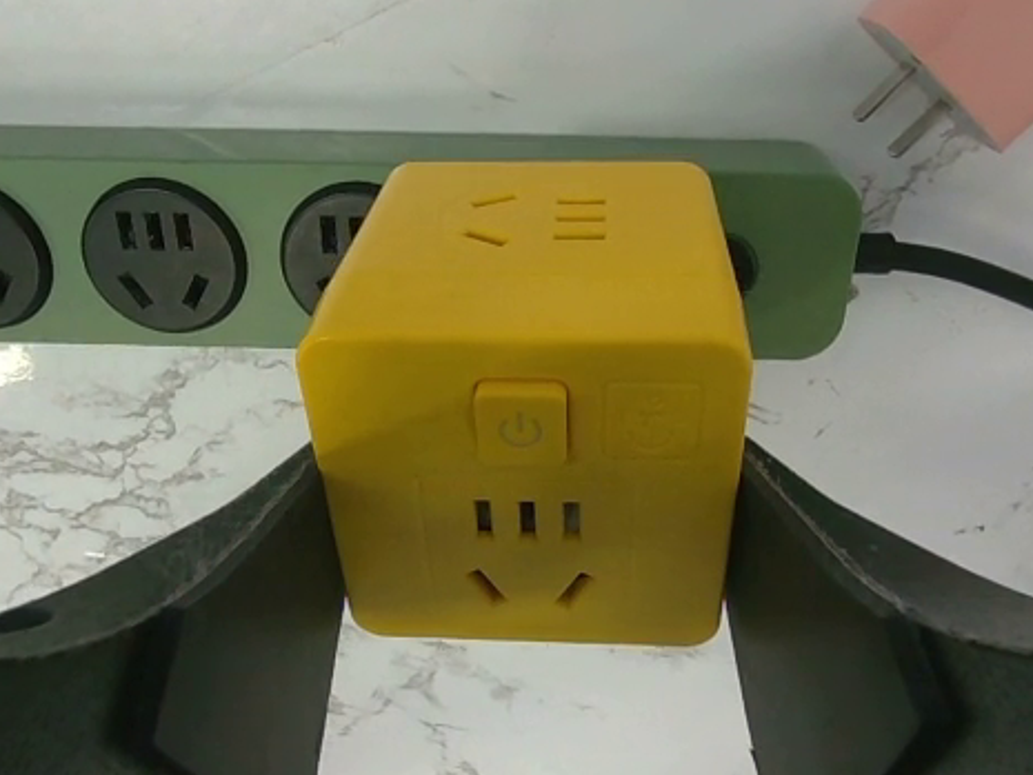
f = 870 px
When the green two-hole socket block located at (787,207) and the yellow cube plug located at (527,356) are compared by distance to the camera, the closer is the yellow cube plug.
